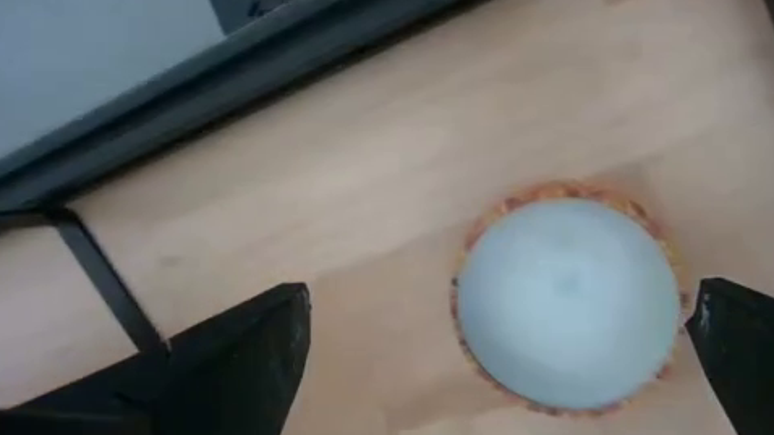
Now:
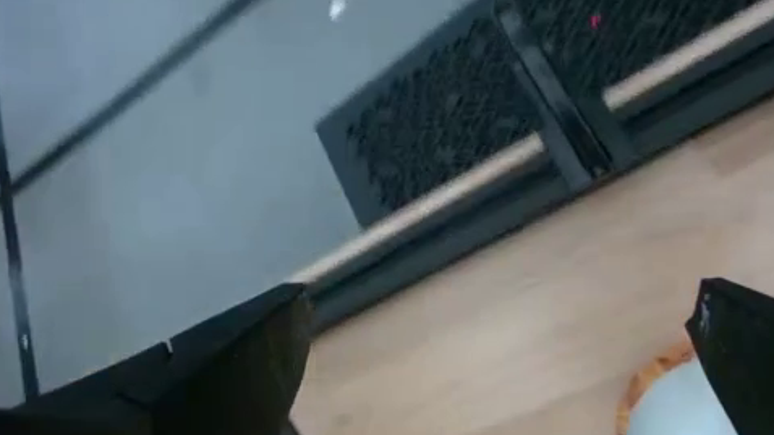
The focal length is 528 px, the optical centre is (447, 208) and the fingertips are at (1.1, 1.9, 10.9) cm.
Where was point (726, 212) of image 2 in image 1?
[605, 47]
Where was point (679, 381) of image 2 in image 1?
[522, 222]
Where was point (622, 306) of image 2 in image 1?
[481, 144]
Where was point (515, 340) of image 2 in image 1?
[362, 179]
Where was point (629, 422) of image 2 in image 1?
[464, 264]
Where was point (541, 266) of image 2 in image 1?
[398, 94]
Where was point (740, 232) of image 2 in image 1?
[616, 70]
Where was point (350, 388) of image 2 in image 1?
[176, 228]
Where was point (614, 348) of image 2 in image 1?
[467, 190]
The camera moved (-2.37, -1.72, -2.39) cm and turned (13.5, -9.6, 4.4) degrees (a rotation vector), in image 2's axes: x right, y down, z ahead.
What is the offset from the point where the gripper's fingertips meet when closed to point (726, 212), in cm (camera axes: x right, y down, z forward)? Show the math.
In image 1: (605, 47)
Lens distortion: small
Without the rotation = (605, 47) rotated by (-13.5, 9.6, -4.4) degrees = (689, 155)
Shift in y = 155 - 212 = -57 px
Pixels from centre = 155 - 208 = -53 px
Depth = (focal length * move down - pixels from centre * move ahead) / shift = (528 * (-1.72) - (-53) * (-2.39)) / (-57) = (-908.16 - 126.67) / (-57) = -1034.83 / (-57) = 18.2 cm
Right of the camera = (x - centre x) * depth / focal length = (726 - 447) * 18.2 / 528 = 9.6 cm
Down from the camera = (y - centre y) * depth / focal length = (212 - 208) * 18.2 / 528 = 0.1 cm
Offset = (right, down, depth) - fingertips = (9.6, 0.1, 18.2) - (1.1, 1.9, 10.9) = (8.5, -1.8, 7.3) cm
Is that point where the fingertips would close? no
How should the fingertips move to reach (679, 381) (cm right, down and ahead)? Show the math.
In image 1: (522, 222)
Lens distortion: small
Without the rotation = (522, 222) rotated by (-13.5, 9.6, -4.4) degrees = (626, 343)
Shift in x = 626 - 679 = -53 px
Pixels from centre = 626 - 447 = 179 px
Depth = (focal length * move right - pixels from centre * move ahead) / shift = (528 * (-2.37) - 179 * (-2.39)) / (-53) = (-1251.36 - (-427.81)) / (-53) = -823.55 / (-53) = 15.5 cm
Right of the camera = (x - centre x) * depth / focal length = (679 - 447) * 15.5 / 528 = 6.8 cm
Down from the camera = (y - centre y) * depth / focal length = (381 - 208) * 15.5 / 528 = 5.1 cm
Offset = (right, down, depth) - fingertips = (6.8, 5.1, 15.5) - (1.1, 1.9, 10.9) = (5.7, 3.2, 4.6) cm
Is that point where the fingertips would close? no
